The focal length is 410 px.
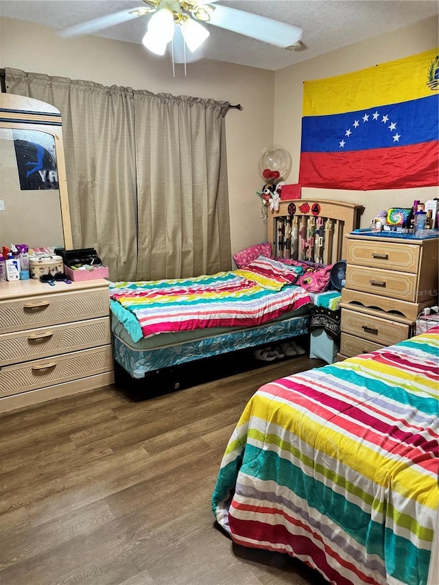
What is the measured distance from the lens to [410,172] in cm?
302

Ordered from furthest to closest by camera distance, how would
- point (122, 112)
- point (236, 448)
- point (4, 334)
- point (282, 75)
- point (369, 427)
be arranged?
point (282, 75)
point (122, 112)
point (4, 334)
point (236, 448)
point (369, 427)

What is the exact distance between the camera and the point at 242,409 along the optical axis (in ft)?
8.46

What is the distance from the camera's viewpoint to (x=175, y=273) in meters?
3.84

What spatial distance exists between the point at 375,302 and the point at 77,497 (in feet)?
7.11

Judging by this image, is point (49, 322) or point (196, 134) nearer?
point (49, 322)

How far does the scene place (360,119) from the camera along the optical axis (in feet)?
10.9

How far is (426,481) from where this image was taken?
112cm

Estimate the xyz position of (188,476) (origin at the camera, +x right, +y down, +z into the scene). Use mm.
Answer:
(-153, 899, 2016)

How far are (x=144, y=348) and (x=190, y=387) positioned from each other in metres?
0.49

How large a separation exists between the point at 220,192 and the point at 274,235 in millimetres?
722

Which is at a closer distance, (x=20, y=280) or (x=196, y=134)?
(x=20, y=280)

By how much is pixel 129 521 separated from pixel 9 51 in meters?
3.08

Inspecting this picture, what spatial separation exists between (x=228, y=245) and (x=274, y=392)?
2.70 m

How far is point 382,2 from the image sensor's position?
2527mm

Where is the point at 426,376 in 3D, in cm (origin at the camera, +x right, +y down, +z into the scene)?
(85, 34, 169)

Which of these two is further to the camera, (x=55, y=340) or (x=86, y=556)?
(x=55, y=340)

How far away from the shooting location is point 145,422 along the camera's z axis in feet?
8.12

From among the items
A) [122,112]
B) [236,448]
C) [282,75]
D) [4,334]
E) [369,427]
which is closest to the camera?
[369,427]

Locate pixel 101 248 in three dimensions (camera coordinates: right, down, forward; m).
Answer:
(-0.98, -0.36, 3.42)

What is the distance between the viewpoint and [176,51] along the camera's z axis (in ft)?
10.6

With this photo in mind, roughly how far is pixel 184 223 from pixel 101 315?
134cm

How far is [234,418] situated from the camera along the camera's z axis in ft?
8.22
